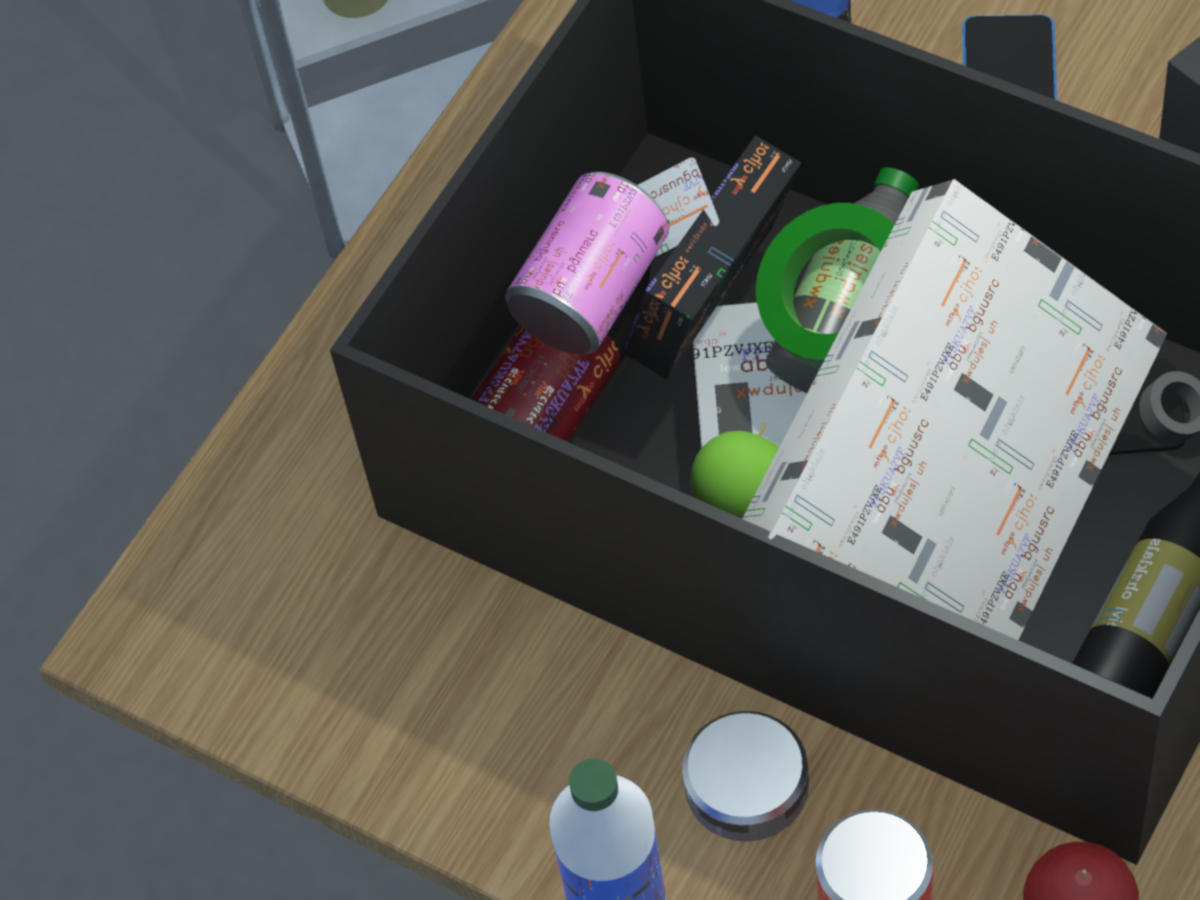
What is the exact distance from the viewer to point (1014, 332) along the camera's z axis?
2021 millimetres

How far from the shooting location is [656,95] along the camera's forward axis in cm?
234.1

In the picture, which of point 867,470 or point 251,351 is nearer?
point 867,470

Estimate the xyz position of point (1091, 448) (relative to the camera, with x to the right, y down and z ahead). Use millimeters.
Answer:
(328, -1, 2039)

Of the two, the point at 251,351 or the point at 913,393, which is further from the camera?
the point at 251,351

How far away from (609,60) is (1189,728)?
25.90 inches

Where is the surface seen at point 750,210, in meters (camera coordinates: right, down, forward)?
(0.107, -0.170, 2.164)

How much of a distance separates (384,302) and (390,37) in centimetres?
148.4

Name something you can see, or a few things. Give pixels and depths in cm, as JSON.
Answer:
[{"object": "bottle", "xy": [605, 837], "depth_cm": 190.9}, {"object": "can", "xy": [587, 263], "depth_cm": 208.7}]

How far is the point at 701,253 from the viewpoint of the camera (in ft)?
7.02

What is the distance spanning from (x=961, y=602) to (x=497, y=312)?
457mm

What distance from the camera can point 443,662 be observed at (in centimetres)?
216.2

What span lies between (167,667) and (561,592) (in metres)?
0.29

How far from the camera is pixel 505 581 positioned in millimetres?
2193

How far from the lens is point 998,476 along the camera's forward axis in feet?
6.59

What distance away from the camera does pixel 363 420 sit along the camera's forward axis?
2.11 meters

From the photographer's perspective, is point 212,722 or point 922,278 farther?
point 212,722

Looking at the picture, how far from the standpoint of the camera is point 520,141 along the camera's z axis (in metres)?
2.17
